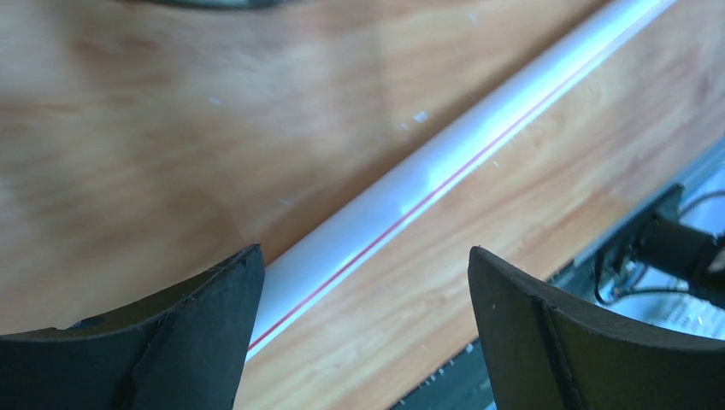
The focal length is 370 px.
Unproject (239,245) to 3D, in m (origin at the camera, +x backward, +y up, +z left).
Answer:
(-0.155, -0.016, 0.054)

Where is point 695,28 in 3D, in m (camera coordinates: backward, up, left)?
(-0.339, 0.167, -0.302)

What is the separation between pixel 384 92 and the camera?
0.17 m

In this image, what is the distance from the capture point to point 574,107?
0.27m

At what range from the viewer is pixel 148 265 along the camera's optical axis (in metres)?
0.14

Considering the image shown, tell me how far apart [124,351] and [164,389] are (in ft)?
0.06

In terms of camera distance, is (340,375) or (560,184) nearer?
(340,375)

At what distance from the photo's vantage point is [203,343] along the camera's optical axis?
94mm

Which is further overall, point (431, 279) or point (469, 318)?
point (469, 318)

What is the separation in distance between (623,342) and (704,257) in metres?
0.46

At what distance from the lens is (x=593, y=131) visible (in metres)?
0.30

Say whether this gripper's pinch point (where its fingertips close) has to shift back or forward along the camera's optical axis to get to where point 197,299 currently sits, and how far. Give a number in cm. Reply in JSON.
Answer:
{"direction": "back", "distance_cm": 6.0}

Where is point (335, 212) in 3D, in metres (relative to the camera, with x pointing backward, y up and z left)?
(-0.178, -0.002, 0.016)

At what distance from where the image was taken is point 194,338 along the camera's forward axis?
0.09 m

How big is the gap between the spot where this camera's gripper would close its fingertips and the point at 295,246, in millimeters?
39

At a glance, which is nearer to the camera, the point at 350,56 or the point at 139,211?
the point at 139,211

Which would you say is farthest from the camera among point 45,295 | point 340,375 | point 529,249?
point 529,249

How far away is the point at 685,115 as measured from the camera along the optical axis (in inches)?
16.32

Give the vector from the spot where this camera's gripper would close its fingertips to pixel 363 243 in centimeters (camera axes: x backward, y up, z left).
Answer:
(-2.9, 0.1, 0.1)

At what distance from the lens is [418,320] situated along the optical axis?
0.26m

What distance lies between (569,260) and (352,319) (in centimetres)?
26.7

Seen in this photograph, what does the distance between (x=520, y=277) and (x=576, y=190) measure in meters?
0.25

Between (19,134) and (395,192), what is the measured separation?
0.14 metres

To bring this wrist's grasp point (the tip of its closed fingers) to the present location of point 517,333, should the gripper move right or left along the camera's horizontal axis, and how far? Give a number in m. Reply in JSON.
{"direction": "right", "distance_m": 0.042}

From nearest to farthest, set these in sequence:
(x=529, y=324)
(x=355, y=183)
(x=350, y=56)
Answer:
(x=529, y=324)
(x=350, y=56)
(x=355, y=183)

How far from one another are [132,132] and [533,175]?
9.88 inches

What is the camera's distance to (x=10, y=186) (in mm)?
106
